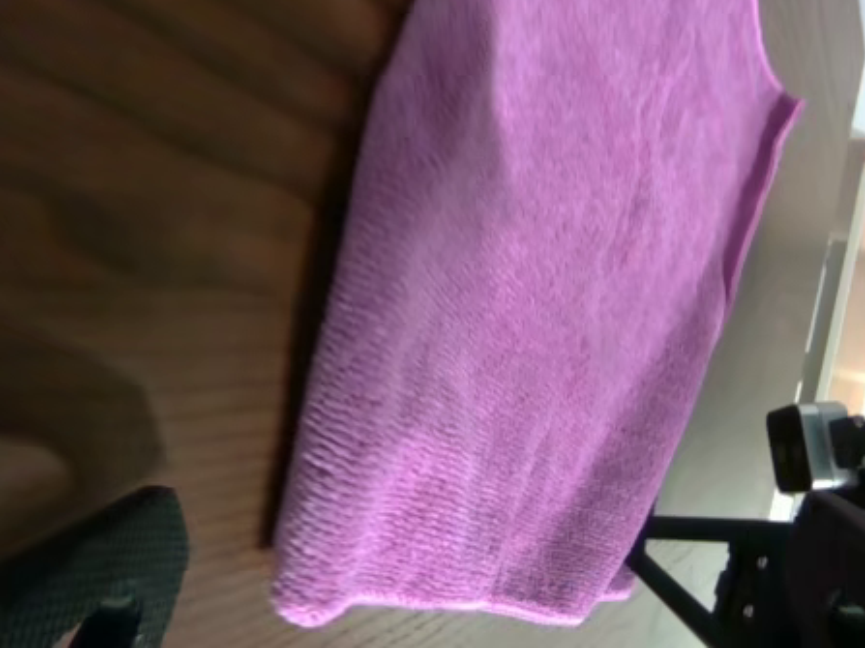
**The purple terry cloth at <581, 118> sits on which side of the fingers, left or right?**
Relative to the end effector, the purple terry cloth at <581, 118> falls on the right.

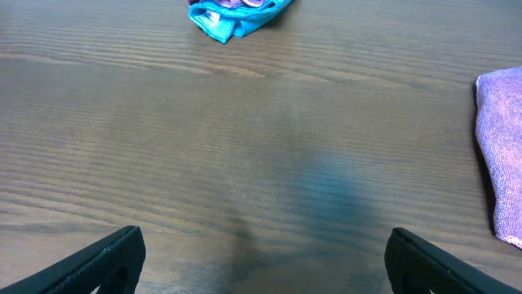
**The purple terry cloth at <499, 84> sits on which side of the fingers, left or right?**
Relative to the end effector, the purple terry cloth at <499, 84> falls on the right.

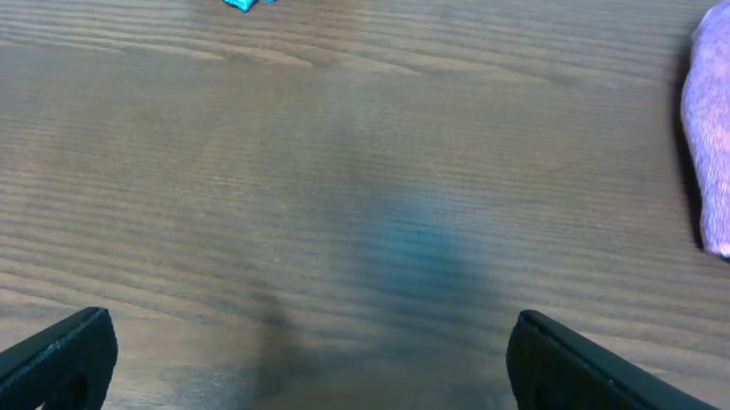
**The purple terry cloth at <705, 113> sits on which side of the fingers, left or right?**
Relative to the end effector, the purple terry cloth at <705, 113> falls on the right.

